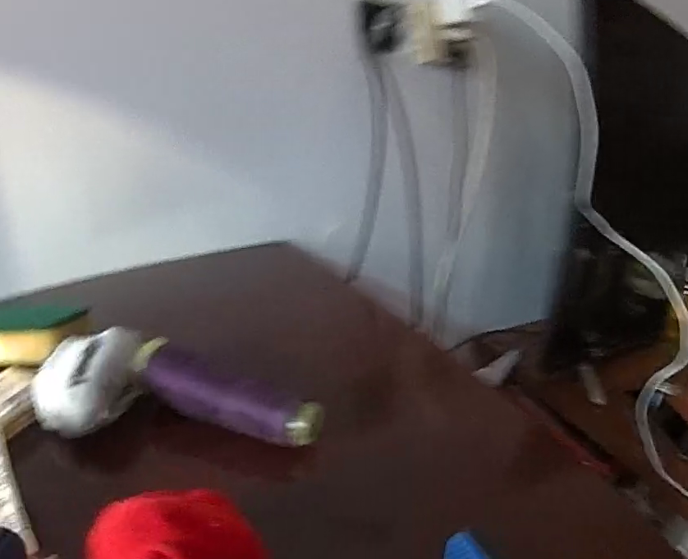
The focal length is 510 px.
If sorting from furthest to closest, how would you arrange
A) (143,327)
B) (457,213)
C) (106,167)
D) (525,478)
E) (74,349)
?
(457,213) → (106,167) → (143,327) → (74,349) → (525,478)

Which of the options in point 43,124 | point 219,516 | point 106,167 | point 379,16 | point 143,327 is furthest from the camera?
point 379,16

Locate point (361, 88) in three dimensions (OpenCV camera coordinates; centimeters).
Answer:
(3.1, -24.0, 60.0)

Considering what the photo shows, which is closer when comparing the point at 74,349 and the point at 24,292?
the point at 74,349

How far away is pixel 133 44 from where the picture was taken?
456mm

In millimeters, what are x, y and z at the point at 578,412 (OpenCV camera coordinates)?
(342, 167, 647)

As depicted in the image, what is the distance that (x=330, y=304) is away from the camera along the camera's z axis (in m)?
0.436

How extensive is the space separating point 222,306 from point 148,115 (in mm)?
232

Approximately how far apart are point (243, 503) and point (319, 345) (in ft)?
0.538

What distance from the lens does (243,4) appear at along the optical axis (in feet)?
1.641

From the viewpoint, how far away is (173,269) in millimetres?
520

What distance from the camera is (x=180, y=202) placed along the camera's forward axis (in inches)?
21.08

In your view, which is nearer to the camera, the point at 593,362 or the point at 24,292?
the point at 24,292

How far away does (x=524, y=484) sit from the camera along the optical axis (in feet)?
0.777

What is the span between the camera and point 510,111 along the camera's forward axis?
2.383 ft

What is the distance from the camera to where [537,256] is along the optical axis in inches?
33.79

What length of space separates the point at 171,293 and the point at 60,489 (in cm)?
26.8

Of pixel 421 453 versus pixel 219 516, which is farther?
pixel 421 453

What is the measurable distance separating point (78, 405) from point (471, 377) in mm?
251

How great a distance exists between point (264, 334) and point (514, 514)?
9.11 inches

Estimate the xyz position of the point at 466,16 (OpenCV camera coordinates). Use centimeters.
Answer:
(17.1, -34.1, 57.2)

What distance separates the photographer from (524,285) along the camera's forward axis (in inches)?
34.02

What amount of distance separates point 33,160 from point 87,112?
0.075 meters
